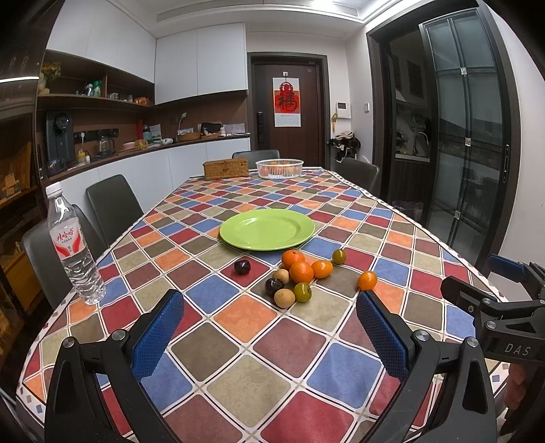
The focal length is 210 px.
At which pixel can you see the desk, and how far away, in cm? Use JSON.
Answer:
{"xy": [293, 344], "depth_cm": 22.5}

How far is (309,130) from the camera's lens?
7.894 feet

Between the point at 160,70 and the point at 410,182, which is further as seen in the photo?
the point at 410,182

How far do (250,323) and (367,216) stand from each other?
47.0 cm

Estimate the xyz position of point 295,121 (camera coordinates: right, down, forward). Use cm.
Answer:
(31.1, -137.8, 234.9)

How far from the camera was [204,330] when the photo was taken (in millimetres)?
246

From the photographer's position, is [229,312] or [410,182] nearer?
[229,312]

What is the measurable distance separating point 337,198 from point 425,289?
50.0cm

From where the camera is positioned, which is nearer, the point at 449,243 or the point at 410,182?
the point at 449,243

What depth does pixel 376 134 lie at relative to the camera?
1736 mm

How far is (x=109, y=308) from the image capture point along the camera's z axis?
0.265m

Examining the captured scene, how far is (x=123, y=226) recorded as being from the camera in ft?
3.191

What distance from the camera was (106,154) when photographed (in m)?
1.229

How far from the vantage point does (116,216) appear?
934mm

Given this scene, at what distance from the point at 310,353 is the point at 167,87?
2424 millimetres

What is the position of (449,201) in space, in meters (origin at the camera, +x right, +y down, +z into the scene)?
(1.254, -0.211, 1.059)

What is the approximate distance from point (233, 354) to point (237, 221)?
1.181ft

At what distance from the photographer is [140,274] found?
1.169 feet
